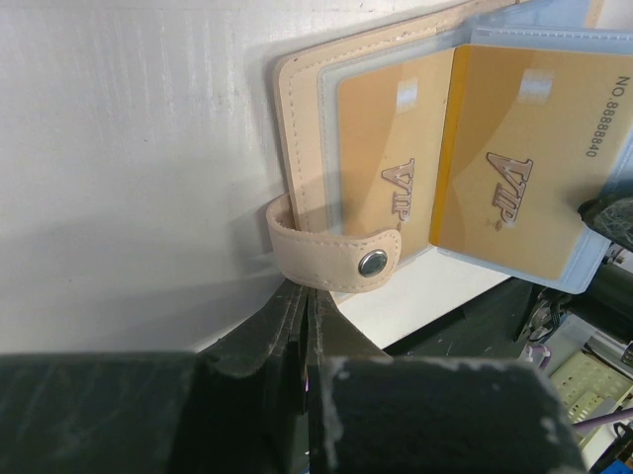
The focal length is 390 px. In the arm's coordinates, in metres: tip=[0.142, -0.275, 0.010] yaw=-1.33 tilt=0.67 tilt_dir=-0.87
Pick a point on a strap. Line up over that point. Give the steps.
Strap: pixel (317, 261)
Spot straight below the gripper: (303, 277)
Gap right in the picture ≈ -0.010 m (measured in the arm's xy plane; from this camera angle, the point appears right of the landing spot)
Gap up in the picture ≈ 0.028 m
Picture right, in the arm's axes = (cos(yaw), sin(yaw)) = (cos(-1.33), sin(-1.33)) = (0.238, -0.971)
Picture up, in the arm's axes = (-sin(yaw), cos(yaw)) = (0.971, 0.238)
Move = gap right * picture right + gap up * picture up = -0.010 * (0.238, -0.971) + 0.028 * (0.971, 0.238) = (0.025, 0.016) m
Goal = tip + move = (0.142, -0.275) + (0.025, 0.016) = (0.167, -0.259) m
Distance to move = sqrt(0.025^2 + 0.016^2) = 0.030 m
Already lined up (within 0.02 m)? 0.030 >= 0.02, so no
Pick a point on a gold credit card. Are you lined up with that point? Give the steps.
Gold credit card: pixel (539, 120)
Spot straight below the gripper: (303, 277)
Gap right in the picture ≈ 0.074 m
Gap up in the picture ≈ 0.058 m
Picture right, in the arm's axes = (cos(yaw), sin(yaw)) = (cos(-1.33), sin(-1.33)) = (0.238, -0.971)
Picture up, in the arm's axes = (-sin(yaw), cos(yaw)) = (0.971, 0.238)
Move = gap right * picture right + gap up * picture up = 0.074 * (0.238, -0.971) + 0.058 * (0.971, 0.238) = (0.074, -0.058) m
Goal = tip + move = (0.142, -0.275) + (0.074, -0.058) = (0.216, -0.333) m
Distance to move = sqrt(0.074^2 + (-0.058)^2) = 0.094 m
Lined up (within 0.02 m)? 0.094 >= 0.02, so no
